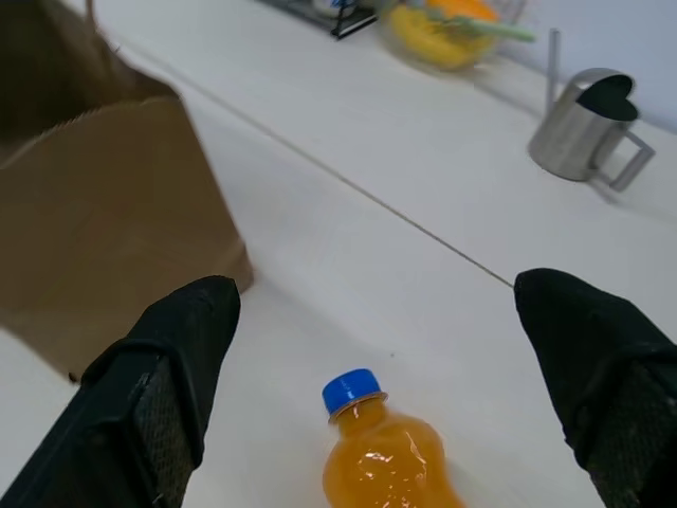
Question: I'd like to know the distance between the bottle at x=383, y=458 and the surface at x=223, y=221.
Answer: 14.7 cm

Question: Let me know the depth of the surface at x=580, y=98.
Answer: 40.2 cm

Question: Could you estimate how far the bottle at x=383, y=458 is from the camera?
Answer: 17.8 cm

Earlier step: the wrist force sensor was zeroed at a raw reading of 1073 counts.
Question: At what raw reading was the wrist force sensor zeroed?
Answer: The wrist force sensor was zeroed at 1073 counts.

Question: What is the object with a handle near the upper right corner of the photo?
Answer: A silver metal jug

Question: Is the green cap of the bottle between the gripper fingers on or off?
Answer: It's on, but the cap is blue

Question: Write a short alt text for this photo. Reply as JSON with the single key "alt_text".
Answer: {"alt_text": "Two black gripper fingers above a white table with an orange bottle, a brown paper bag and a metal jug"}

